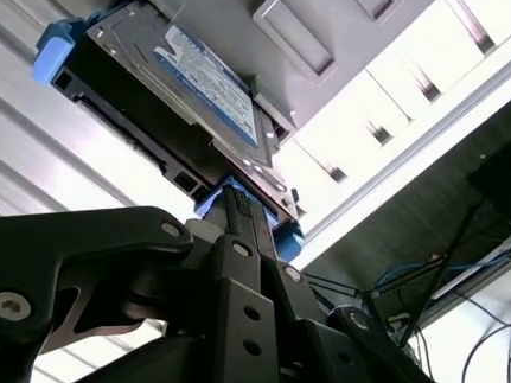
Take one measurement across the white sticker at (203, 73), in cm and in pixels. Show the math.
Physical span: about 5.7 cm
Endpoints: (166, 39), (254, 120)
Span in pixels = sqrt((254 - 166)^2 + (120 - 39)^2) = 120 px
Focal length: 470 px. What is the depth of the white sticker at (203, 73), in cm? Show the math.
Depth = focal length * physical span / span in pixels = 470 * 5.7 / 120 = 22.3 cm
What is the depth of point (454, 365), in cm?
136.1
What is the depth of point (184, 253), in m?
0.115
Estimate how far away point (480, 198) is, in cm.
121.5
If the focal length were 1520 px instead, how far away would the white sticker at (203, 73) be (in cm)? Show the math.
Depth = focal length * physical span / span in pixels = 1520 * 5.7 / 120 = 72.2 cm
